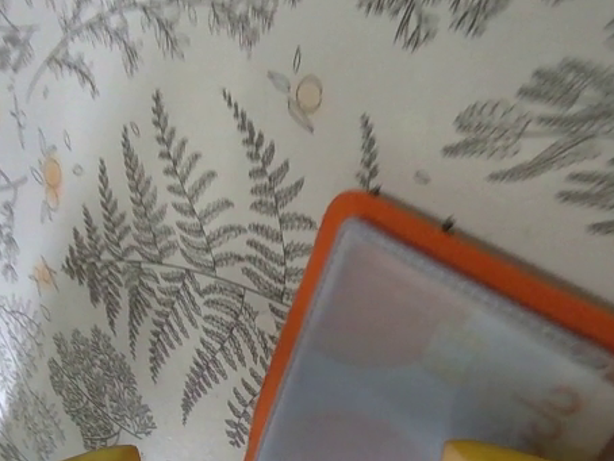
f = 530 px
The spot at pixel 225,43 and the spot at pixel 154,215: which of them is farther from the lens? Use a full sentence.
Between the spot at pixel 154,215 and the spot at pixel 225,43, the one that lies farther from the camera is the spot at pixel 154,215.

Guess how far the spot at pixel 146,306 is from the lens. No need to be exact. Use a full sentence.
The camera is separated from the spot at pixel 146,306 by 0.17 metres.

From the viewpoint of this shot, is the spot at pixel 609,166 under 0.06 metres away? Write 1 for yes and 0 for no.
0

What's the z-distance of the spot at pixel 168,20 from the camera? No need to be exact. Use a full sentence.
The depth at the spot at pixel 168,20 is 0.15 metres.

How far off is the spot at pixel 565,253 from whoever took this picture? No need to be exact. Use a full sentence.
Looking through the camera, the spot at pixel 565,253 is about 0.09 metres away.

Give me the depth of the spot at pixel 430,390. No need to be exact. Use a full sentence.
Along the camera's viewing axis, the spot at pixel 430,390 is 0.10 metres out.

